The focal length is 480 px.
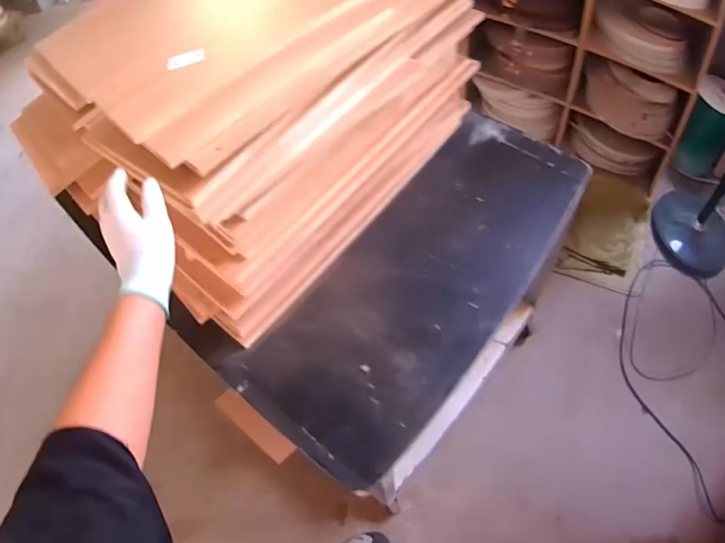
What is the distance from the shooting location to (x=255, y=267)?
2.648 ft

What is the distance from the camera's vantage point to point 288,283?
0.88 metres

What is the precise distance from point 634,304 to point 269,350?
4.913 ft

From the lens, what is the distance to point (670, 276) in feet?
5.55

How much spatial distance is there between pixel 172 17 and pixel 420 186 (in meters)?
0.66

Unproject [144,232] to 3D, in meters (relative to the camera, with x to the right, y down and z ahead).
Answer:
(-0.240, -0.040, 0.493)

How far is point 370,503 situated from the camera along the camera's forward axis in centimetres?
134.7

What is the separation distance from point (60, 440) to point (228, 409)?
41.43 inches

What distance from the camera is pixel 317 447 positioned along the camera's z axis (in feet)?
2.57

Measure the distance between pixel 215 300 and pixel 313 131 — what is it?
0.33 meters

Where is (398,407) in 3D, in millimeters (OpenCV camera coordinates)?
(66, 234, 805)

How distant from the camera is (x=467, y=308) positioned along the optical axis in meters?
0.90

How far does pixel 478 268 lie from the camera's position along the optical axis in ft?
3.12

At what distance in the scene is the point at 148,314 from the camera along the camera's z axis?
1.486 feet

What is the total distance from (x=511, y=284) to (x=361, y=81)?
0.48 meters

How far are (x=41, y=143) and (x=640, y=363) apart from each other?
2.04 m

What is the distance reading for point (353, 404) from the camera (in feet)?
2.68

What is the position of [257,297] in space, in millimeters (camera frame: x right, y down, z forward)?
(-183, 47, 830)
